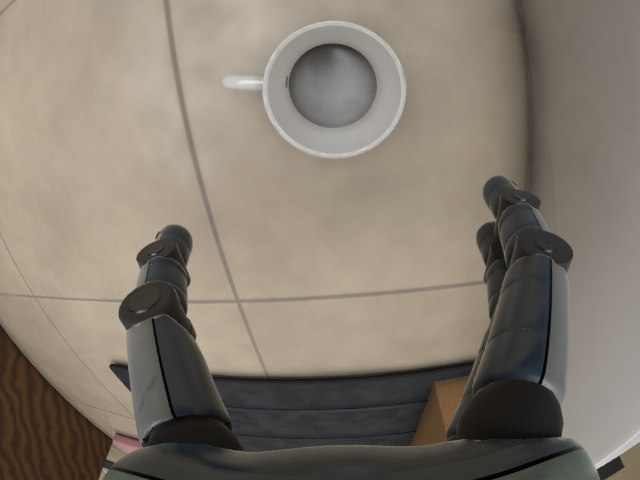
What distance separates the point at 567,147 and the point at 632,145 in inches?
3.07

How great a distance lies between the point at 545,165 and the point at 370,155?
17.8cm

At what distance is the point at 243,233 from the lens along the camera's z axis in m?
0.32

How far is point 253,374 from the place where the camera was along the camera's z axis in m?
0.46

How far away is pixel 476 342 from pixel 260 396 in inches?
14.59

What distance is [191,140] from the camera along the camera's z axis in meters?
0.27

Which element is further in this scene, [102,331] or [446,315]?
[102,331]

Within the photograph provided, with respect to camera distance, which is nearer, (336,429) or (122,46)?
(122,46)

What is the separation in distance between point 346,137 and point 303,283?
0.19m

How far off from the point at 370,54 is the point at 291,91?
77mm

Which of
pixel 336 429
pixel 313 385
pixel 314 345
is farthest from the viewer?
pixel 336 429

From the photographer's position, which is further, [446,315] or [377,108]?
[446,315]

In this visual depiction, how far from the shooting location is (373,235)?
1.039 ft

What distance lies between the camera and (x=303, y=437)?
1.852ft

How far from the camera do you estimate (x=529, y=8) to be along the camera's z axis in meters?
0.17

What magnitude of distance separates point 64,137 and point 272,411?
54.5 centimetres

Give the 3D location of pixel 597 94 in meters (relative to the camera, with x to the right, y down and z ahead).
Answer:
(0.201, -0.106, 0.133)

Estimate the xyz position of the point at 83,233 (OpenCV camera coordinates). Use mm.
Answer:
(-326, -9, 326)

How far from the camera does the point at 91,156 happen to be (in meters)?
0.27

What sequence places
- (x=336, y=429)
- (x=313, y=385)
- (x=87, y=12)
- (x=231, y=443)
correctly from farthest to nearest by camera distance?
(x=336, y=429), (x=313, y=385), (x=87, y=12), (x=231, y=443)

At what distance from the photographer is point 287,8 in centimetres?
20.3

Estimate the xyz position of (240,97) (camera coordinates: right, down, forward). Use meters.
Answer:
(-0.072, -0.129, 0.246)

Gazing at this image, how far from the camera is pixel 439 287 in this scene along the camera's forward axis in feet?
1.16
